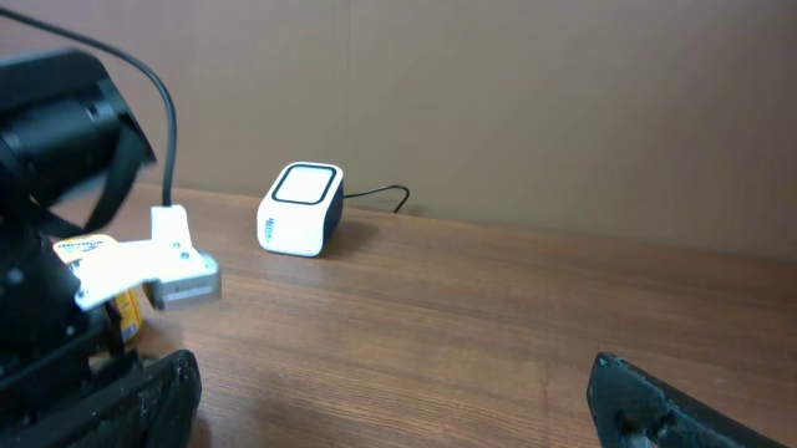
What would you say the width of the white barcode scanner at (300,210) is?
10.5 cm
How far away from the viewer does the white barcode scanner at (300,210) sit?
50.7 cm
